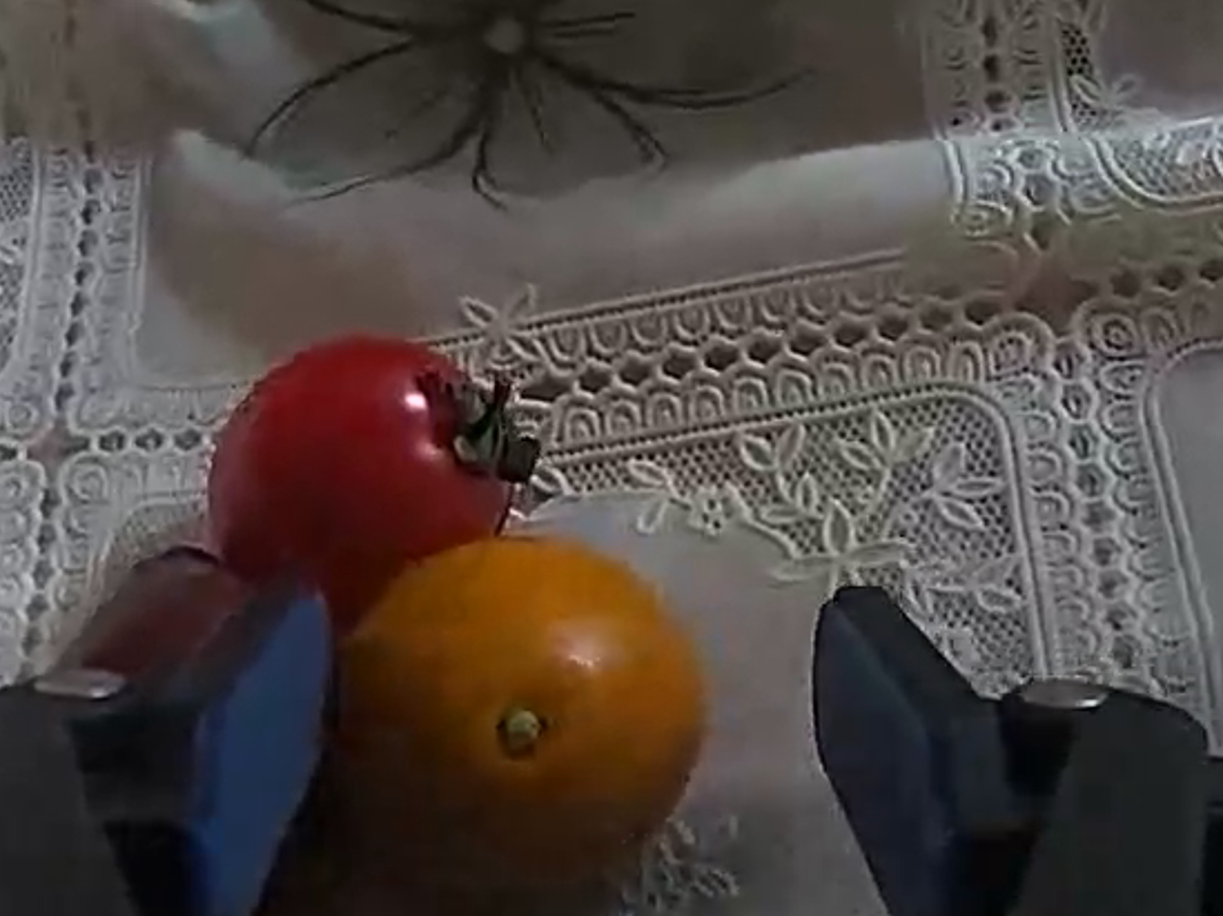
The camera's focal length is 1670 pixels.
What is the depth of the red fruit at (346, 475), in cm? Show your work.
Physical span ≈ 3.6 cm
Opposite edges: (224, 557), (484, 384)
Apparent span = √((484 − 224)² + (557 − 384)²) = 312 px
Distance = focal length × physical span ÷ apparent span = 1670 × 3.6 ÷ 312 = 19.3 cm
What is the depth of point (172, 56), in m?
0.24
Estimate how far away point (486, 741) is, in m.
0.16
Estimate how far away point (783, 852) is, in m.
0.17
